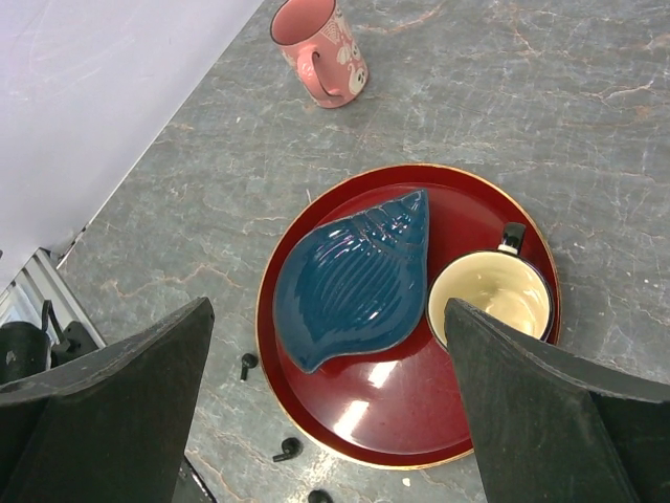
Operator: Give the depth of the surface at [359, 446] relative to the camera.
(a) 21.4 inches (b) 14.9 inches (c) 30.7 inches
Robot: b
Operator: Can you tell how far the surface at [65, 282] is from the camera?
(a) 26.1 inches (b) 54.9 inches
Robot: a
Operator: farther from camera: the surface at [28, 423] or the surface at [473, 108]?
(a) the surface at [473, 108] (b) the surface at [28, 423]
Robot: a
Operator: Compare the surface at [517, 79] with the surface at [172, 175]: which one is closer to the camera?
(a) the surface at [517, 79] (b) the surface at [172, 175]
Robot: a
Operator: 30 inches: is the surface at [635, 141] farther than that from the camera?
(a) Yes (b) No
Robot: b
Operator: Estimate the real-world distance between the surface at [65, 282] and the surface at [172, 175].
(a) 4.9 inches (b) 2.4 inches (c) 20.0 inches (d) 9.9 inches
Robot: d
Operator: The surface at [28, 423] from the surface at [473, 108], distance?
(a) 19.6 inches (b) 12.6 inches
Robot: a
